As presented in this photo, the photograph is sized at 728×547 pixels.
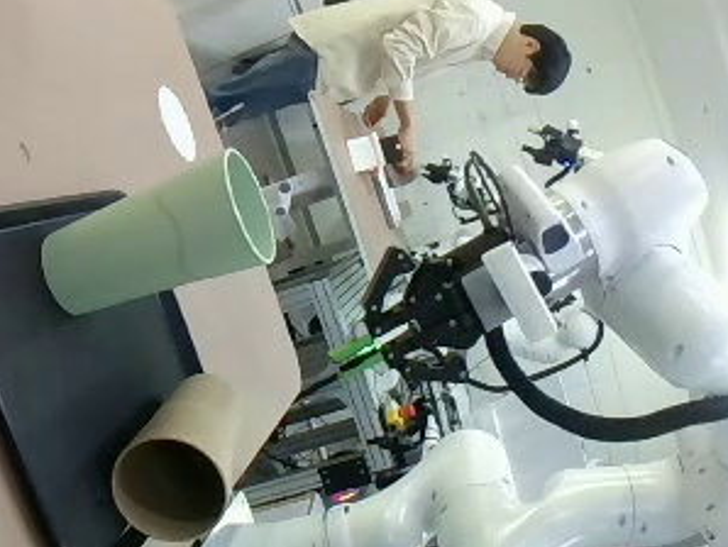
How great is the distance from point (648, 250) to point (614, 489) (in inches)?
15.35

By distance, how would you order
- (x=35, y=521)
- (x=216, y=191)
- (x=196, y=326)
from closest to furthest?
(x=35, y=521) → (x=216, y=191) → (x=196, y=326)

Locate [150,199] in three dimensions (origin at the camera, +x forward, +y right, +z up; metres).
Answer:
(0.600, -0.147, 0.054)

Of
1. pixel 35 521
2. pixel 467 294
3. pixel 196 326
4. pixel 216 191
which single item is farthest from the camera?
pixel 196 326

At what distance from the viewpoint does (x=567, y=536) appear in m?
0.992

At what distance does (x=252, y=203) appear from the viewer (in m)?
0.665

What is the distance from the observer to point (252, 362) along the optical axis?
1.048 meters

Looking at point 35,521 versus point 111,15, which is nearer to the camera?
point 35,521

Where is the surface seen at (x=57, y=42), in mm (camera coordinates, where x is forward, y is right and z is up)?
(775, -280, 222)

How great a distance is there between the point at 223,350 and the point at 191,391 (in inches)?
11.15

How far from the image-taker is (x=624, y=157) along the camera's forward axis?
0.719 m

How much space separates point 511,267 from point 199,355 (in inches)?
13.59

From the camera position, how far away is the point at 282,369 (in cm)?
116.3

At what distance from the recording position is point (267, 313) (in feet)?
3.866

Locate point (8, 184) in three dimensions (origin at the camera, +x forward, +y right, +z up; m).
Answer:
(0.614, -0.259, 0.071)

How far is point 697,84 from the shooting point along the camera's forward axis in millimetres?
4370

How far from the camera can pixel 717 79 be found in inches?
159.86

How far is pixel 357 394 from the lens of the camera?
248.8 cm

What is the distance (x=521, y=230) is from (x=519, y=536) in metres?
0.474

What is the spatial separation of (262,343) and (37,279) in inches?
20.14

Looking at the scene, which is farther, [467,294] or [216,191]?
[467,294]

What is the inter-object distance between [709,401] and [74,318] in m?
0.556

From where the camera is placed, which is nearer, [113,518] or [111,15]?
[113,518]
